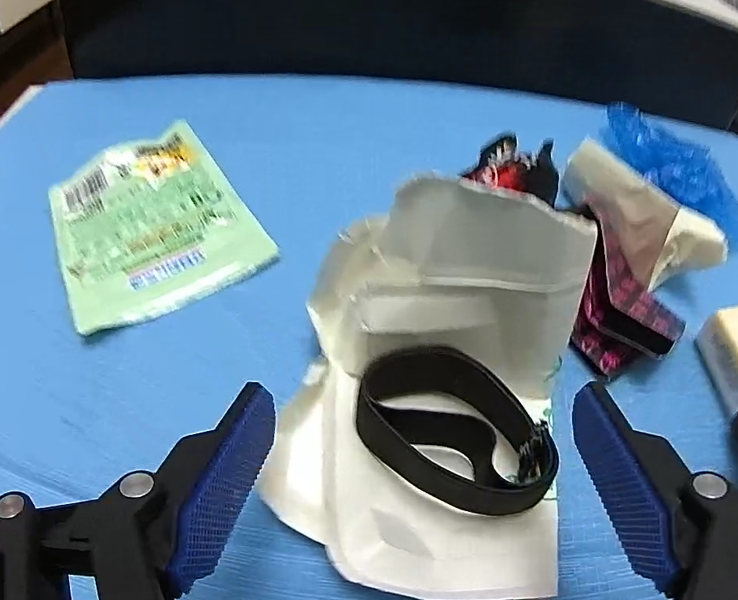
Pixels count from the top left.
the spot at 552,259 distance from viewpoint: 0.138 m.
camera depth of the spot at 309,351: 0.184 m.
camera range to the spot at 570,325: 0.153 m.
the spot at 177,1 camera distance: 0.288 m.
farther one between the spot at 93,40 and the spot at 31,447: The spot at 93,40.
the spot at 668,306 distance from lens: 0.199 m.
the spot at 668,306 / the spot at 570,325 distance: 0.088 m.
